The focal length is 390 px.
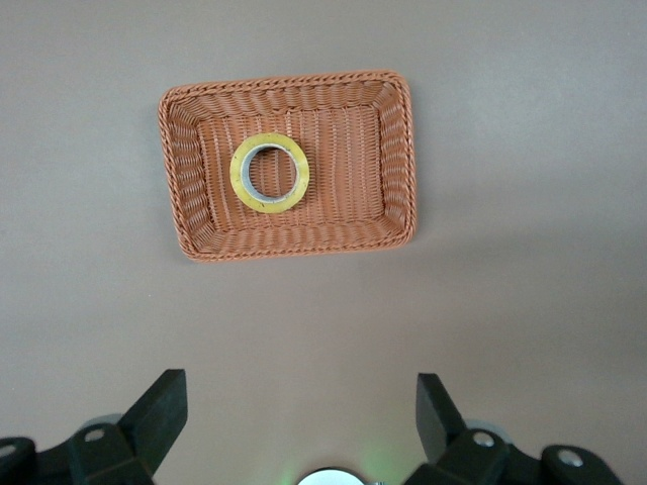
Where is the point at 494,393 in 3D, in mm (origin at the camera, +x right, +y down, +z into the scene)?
(300, 262, 694)

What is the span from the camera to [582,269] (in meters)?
0.652

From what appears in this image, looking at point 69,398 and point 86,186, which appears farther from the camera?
point 69,398

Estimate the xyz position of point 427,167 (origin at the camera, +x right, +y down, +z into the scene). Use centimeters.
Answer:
(15.8, -12.5, 61.4)

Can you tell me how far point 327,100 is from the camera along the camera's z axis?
0.570 metres

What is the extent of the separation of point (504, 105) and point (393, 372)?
47.1 cm

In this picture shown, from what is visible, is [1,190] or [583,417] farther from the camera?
[583,417]

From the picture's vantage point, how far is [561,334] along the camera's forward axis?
0.675 meters

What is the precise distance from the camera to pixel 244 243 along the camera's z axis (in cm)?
59.6

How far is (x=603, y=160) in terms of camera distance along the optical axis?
0.618 meters

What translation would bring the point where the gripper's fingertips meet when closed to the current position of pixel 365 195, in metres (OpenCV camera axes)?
(0.071, -0.143, 0.449)

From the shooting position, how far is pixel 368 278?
0.648 metres

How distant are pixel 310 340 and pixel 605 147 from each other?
1.860 ft

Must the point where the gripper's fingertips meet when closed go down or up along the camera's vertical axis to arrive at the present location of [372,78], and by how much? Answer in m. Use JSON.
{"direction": "up", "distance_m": 0.289}

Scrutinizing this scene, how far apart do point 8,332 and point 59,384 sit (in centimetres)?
11.9

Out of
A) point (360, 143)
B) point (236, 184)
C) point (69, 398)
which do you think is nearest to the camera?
point (236, 184)

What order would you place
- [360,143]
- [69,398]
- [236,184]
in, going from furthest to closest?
[69,398] > [360,143] > [236,184]

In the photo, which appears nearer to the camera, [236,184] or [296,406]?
[236,184]

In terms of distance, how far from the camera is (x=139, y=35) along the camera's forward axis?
1.866 ft

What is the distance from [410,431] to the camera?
706 millimetres

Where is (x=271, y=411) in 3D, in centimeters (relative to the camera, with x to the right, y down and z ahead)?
(-9.8, 29.2, 69.2)

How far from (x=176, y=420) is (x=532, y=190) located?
2.085 ft

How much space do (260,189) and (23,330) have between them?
0.470 metres

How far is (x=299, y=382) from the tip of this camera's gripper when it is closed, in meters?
0.548

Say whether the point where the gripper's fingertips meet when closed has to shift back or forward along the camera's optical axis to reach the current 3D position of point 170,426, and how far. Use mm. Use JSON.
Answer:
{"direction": "back", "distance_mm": 28}

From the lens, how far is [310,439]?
70.5cm

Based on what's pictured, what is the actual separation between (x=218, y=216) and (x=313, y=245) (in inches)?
6.35
